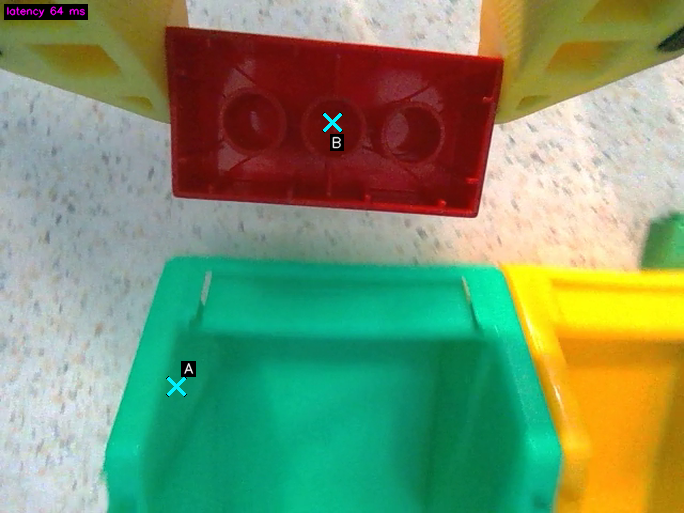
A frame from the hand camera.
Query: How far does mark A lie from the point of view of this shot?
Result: approx. 12.6cm
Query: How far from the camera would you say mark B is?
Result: approx. 8.6cm
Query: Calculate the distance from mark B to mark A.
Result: approx. 9.2cm
